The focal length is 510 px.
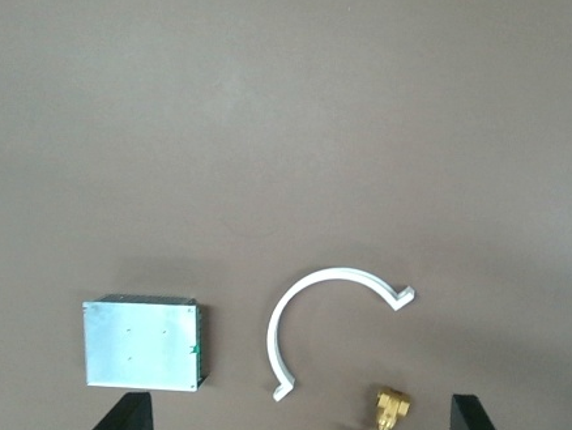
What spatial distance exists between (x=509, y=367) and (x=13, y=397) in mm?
602

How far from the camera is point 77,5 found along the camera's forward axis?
598 mm

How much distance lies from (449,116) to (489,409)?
1.110 feet

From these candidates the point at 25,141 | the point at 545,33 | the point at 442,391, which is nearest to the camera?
the point at 545,33

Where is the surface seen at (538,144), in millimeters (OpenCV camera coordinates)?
(276, -77, 530)

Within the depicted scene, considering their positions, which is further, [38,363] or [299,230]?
[38,363]

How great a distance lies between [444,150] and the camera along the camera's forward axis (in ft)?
1.792

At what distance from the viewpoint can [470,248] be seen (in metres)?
0.550

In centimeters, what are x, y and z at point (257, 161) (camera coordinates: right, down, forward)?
(-3.0, -6.0, 57.9)

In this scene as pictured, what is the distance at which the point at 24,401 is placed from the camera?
2.126ft

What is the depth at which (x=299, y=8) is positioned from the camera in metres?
0.559

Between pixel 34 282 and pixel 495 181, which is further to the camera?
pixel 34 282

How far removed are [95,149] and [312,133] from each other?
25.2 centimetres

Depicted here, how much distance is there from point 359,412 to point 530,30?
0.468 m

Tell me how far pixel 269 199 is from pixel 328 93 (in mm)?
135

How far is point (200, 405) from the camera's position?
2.011 feet

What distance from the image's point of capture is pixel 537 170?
1.746ft

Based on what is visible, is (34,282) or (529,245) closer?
(529,245)

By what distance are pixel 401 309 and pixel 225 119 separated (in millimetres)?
293

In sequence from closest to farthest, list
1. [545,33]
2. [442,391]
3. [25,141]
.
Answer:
[545,33] → [442,391] → [25,141]

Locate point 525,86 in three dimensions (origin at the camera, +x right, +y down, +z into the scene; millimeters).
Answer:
(259, -139, 528)

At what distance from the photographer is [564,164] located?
52.7 cm

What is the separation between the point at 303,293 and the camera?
58.3cm
